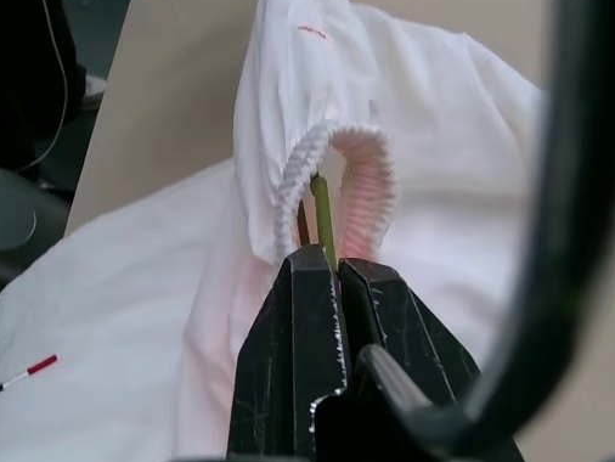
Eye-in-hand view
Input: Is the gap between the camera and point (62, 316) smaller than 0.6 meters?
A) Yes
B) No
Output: A) Yes
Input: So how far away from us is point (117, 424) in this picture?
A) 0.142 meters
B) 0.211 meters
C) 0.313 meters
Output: B) 0.211 meters
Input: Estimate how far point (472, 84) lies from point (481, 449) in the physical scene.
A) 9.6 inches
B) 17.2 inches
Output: A) 9.6 inches
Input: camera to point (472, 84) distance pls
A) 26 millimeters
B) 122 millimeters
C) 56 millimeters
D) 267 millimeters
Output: D) 267 millimeters
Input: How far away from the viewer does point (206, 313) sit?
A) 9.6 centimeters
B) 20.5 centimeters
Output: B) 20.5 centimeters
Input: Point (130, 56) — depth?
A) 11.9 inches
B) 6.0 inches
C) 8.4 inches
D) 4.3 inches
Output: A) 11.9 inches
